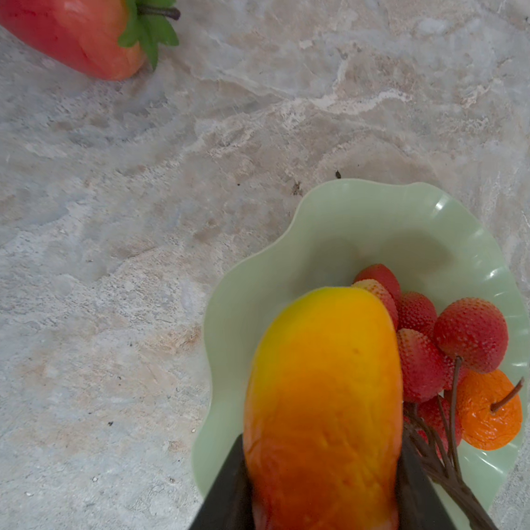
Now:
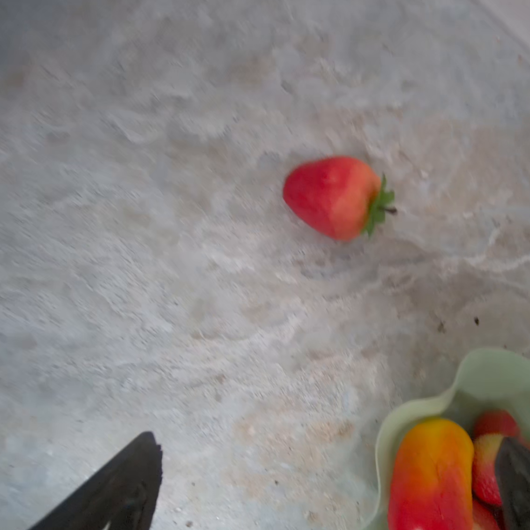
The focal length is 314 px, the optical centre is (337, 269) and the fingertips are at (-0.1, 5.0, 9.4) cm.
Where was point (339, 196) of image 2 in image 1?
out of view
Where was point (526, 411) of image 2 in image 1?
[399, 258]
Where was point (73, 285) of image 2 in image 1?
out of view
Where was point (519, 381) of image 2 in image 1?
[382, 218]
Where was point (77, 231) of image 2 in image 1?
out of view
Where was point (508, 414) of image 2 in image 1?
[383, 266]
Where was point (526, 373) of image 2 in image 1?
[386, 206]
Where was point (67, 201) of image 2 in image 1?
out of view
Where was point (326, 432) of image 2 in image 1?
[168, 345]
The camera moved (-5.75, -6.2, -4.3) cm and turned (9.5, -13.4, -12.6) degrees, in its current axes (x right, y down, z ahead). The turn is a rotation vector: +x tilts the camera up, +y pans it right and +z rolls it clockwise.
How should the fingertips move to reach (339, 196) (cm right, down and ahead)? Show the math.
In image 1: out of view, so can't triangulate
Estimated depth ~ 21.5 cm
Right of the camera ~ 0.1 cm
Down from the camera ~ -4.7 cm
From the fingertips = (right, down, depth) - fingertips = (0.1, -4.7, 21.5) - (-0.1, 5.0, 9.4) = (0.2, -9.7, 12.1) cm
Is that point where the fingertips would close? no
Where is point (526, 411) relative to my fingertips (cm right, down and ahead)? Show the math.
In image 1: (399, 258)
Lens distortion: small, but non-square pixels can throw off triangulation
Estimated depth ~ 25.1 cm
Right of the camera ~ 15.1 cm
Down from the camera ~ 10.6 cm
From the fingertips = (right, down, depth) - fingertips = (15.1, 10.6, 25.1) - (-0.1, 5.0, 9.4) = (15.2, 5.6, 15.7) cm
Is that point where the fingertips would close? no
